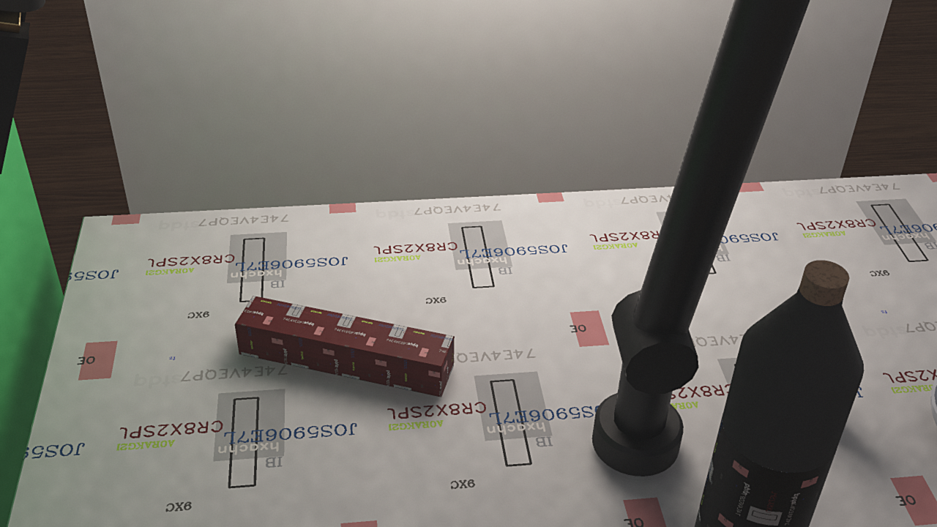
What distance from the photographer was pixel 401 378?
3.517 feet

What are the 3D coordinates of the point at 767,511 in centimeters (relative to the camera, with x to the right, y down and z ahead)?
(23.0, 19.1, 84.3)

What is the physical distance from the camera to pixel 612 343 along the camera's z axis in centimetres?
113.9

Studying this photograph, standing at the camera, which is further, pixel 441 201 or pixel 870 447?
pixel 441 201

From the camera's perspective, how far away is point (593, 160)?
165.3cm

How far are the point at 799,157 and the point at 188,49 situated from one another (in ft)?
3.037

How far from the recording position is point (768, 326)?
30.71 inches

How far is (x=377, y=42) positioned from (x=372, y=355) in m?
0.575

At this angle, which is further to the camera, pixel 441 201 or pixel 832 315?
pixel 441 201

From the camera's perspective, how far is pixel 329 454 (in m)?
1.016

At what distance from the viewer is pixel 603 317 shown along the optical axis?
117.0 centimetres

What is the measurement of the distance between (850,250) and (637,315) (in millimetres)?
464

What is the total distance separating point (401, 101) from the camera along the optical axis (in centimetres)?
154.8

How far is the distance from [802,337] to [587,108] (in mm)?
882

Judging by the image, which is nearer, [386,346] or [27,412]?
[386,346]

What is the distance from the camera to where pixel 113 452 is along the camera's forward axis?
1011 mm

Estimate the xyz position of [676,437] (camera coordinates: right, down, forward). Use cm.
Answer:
(19.0, 15.8, 99.6)
